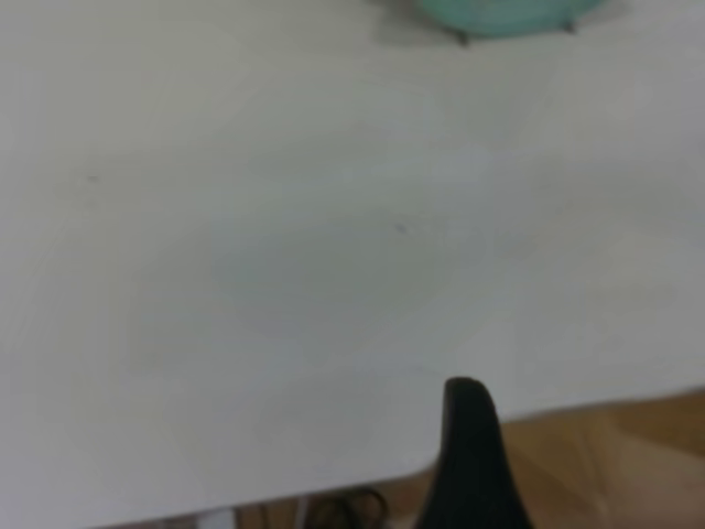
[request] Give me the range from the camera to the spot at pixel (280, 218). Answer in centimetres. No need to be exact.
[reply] Looks like 43 centimetres.
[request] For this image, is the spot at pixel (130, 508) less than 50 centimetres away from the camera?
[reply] yes
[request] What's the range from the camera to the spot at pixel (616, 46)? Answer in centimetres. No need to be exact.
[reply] Looks like 48 centimetres.
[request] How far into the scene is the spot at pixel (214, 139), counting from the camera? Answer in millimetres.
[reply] Close to 451 millimetres.
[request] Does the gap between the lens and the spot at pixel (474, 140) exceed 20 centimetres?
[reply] yes
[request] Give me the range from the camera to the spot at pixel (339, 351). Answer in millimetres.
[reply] The spot at pixel (339, 351) sits about 393 millimetres away.
